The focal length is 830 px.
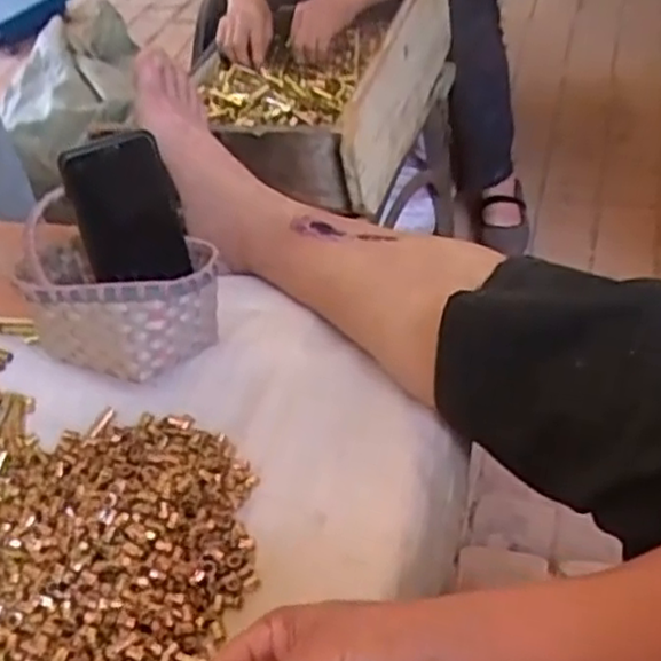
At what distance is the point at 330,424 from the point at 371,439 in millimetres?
33

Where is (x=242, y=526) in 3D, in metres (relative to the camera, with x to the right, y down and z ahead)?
(-0.061, 0.135, 0.569)

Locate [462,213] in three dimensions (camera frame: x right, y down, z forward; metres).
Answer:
(0.257, -0.228, 1.620)

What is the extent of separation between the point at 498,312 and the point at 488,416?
0.069 metres

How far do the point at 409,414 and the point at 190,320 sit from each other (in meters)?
0.182

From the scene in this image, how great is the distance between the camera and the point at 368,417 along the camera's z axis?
621 mm

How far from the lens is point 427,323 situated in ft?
1.991

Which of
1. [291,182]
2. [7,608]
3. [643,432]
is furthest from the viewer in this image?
[291,182]

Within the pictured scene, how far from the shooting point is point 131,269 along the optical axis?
651 mm

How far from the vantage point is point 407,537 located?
21.64 inches

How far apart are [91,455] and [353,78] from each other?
82.1cm

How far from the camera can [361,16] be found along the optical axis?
131.7 centimetres

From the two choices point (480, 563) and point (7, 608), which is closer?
point (7, 608)

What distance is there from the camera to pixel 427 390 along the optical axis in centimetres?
61.2

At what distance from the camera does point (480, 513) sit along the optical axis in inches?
46.67

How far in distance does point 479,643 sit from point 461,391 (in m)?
0.195

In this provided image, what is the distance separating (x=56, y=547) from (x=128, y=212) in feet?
0.823

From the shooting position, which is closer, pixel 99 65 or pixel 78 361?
pixel 78 361

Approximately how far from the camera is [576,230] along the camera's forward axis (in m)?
1.670

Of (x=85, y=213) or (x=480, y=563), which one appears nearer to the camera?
(x=85, y=213)

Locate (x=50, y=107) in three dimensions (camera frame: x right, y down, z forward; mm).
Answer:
(-491, -393, 1478)

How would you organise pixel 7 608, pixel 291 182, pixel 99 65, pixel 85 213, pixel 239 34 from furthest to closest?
pixel 99 65 → pixel 239 34 → pixel 291 182 → pixel 85 213 → pixel 7 608

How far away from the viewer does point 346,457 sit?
597mm
